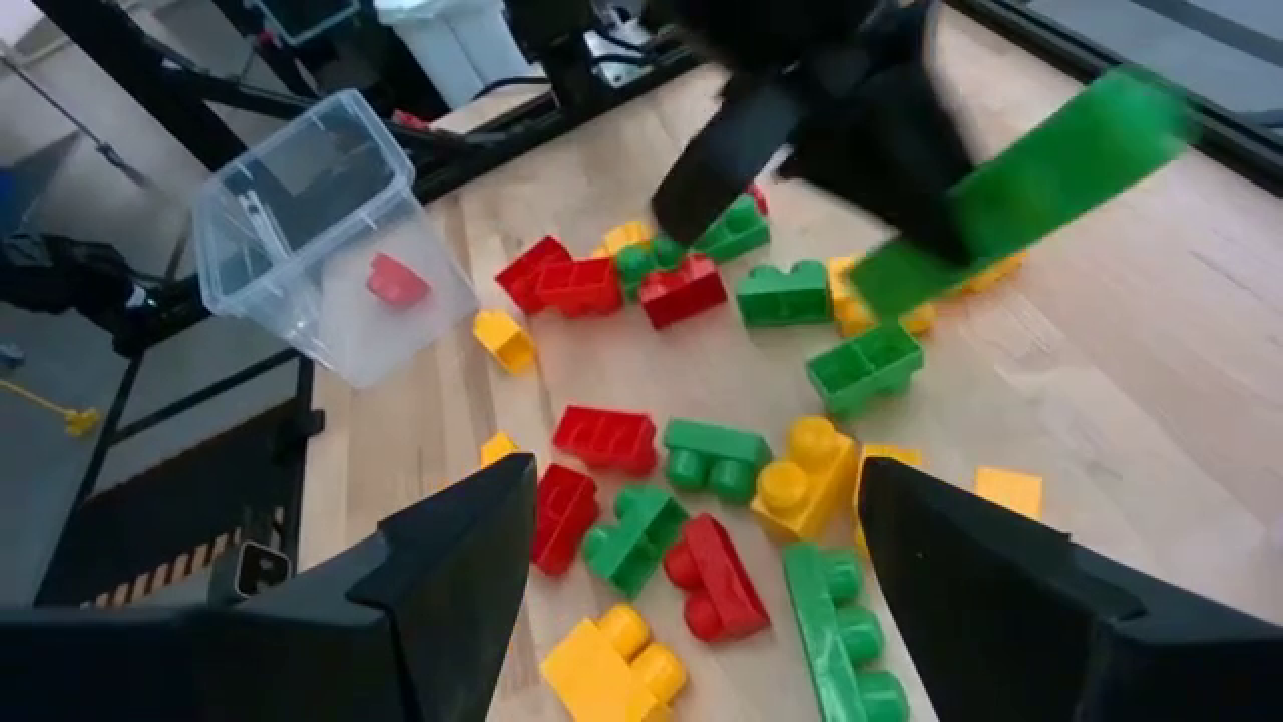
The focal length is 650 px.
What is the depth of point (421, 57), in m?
2.23
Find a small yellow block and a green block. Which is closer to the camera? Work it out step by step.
Small yellow block: at (506, 339), depth ~ 52.3 cm
Green block: at (1119, 129), depth ~ 18.3 cm
Comparison: 18.3 < 52.3
Closer: green block
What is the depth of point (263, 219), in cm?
64.9
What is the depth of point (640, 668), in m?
0.34
